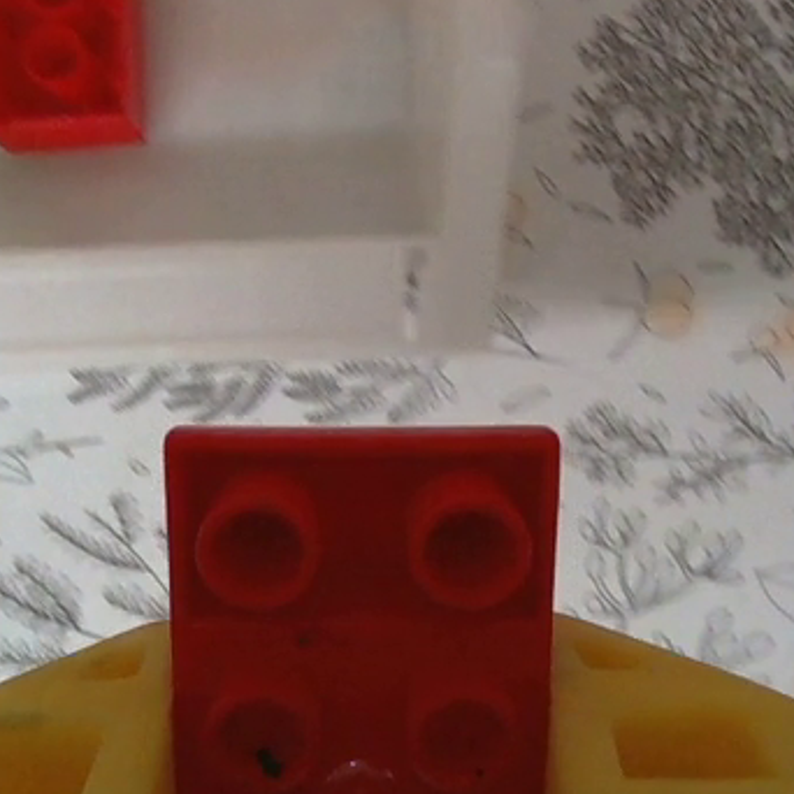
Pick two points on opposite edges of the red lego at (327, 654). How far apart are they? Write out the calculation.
Real size: about 3.0 cm
Edge pixels: (172, 654), (551, 654)
Apparent size = 551 - 172 = 379 px
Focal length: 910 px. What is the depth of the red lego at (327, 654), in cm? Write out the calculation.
Depth = focal length * real size / apparent size = 910 * 3.0 / 379 = 7.2 cm
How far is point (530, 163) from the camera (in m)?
0.210
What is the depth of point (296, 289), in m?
0.167
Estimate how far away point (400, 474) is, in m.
0.070
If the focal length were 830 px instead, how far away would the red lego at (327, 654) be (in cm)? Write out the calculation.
Depth = focal length * real size / apparent size = 830 * 3.0 / 379 = 6.6 cm
